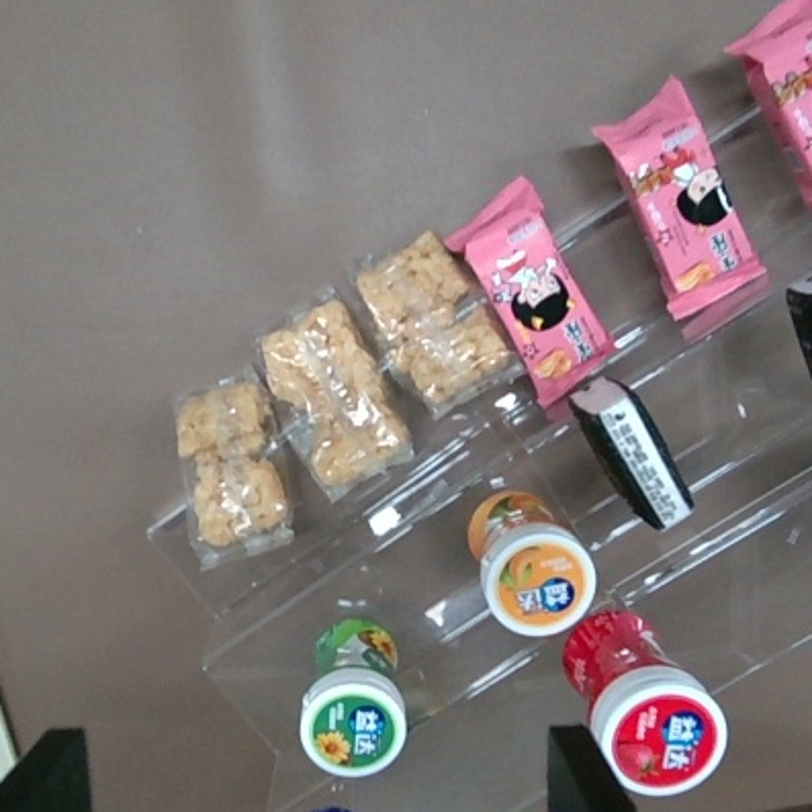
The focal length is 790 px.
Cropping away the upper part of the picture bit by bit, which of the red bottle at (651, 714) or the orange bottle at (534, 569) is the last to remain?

The red bottle.

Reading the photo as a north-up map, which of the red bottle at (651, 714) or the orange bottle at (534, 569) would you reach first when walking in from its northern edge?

The orange bottle.

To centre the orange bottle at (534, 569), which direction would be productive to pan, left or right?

Right.

